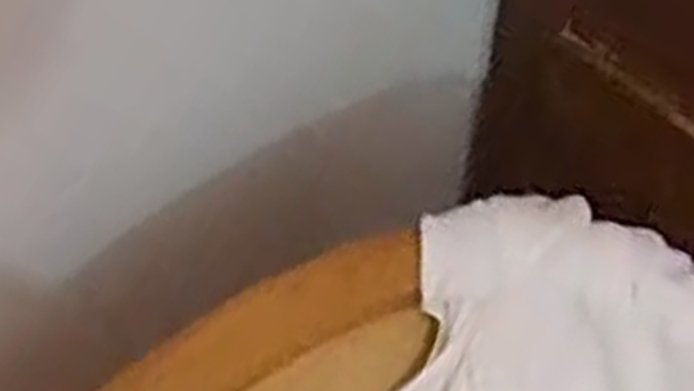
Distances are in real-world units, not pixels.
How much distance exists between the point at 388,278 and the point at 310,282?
4.2 cm

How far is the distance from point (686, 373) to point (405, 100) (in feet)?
1.083

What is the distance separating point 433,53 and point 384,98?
0.047 metres

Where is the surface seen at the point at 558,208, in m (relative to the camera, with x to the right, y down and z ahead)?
(0.111, 0.007, 0.699)

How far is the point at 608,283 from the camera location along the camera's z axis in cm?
68.4

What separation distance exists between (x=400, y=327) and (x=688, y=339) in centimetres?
14.9

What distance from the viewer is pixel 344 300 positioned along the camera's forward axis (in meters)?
0.663

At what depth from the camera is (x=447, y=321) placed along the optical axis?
0.672 m

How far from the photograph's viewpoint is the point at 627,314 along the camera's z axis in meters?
0.686

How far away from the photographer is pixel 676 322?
0.684 metres

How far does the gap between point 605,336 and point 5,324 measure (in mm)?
330

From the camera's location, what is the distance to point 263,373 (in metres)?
0.651

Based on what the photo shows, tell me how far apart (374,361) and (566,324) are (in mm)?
102

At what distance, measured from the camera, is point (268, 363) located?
652 millimetres

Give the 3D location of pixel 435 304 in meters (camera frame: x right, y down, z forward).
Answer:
(0.044, 0.055, 0.671)

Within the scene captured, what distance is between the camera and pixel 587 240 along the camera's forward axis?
684mm

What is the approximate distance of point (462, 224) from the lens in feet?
2.232

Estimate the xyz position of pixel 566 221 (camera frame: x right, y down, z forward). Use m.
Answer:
(0.113, 0.013, 0.688)
